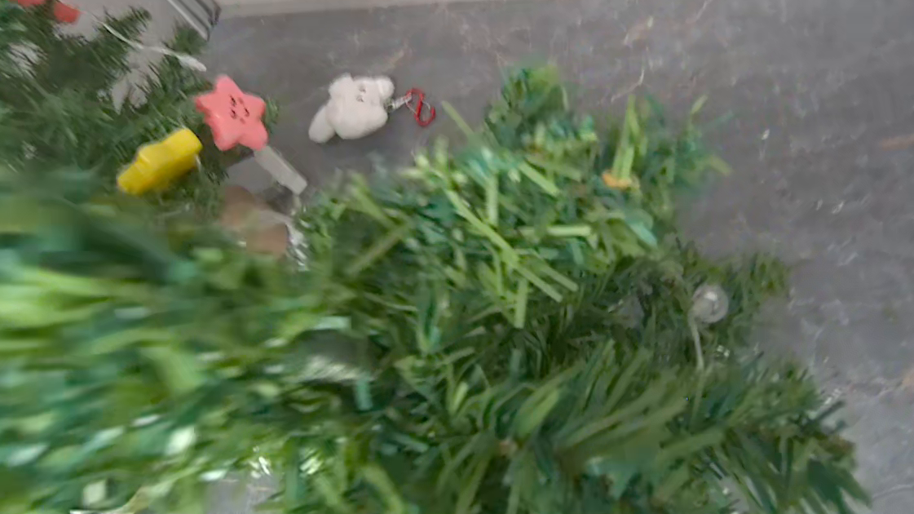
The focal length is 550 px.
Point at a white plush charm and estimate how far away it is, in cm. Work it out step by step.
Pixel: (353, 105)
Edge pixels: (319, 108), (390, 111)
Apparent span = √((390 − 319)² + (111 − 108)²) = 71 px
Real span ≈ 7.6 cm
Depth = focal length × real span / apparent span = 550 × 7.6 / 71 = 58.9 cm
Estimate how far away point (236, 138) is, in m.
0.43
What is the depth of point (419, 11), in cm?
64.6
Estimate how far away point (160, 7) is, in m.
0.78
